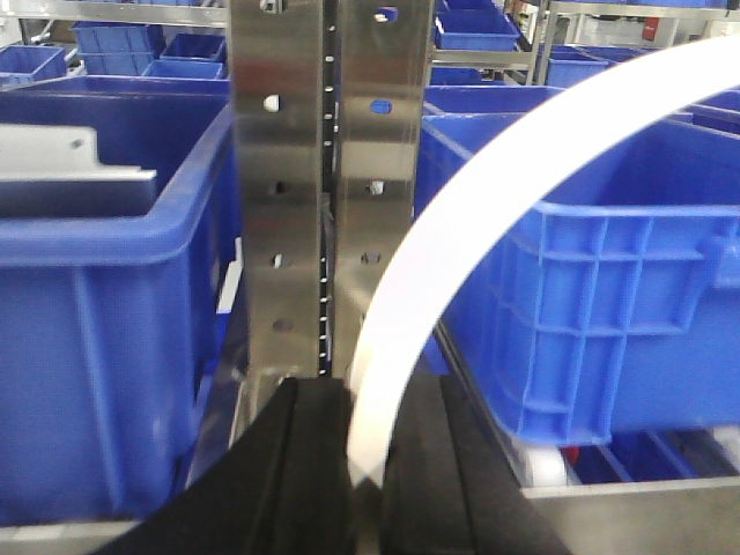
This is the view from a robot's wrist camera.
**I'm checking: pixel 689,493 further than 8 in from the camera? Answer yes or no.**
yes

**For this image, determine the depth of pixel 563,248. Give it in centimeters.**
33.8 cm

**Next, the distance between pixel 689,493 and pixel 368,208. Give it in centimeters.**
24.3 cm

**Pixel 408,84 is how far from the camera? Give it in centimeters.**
31.7 cm

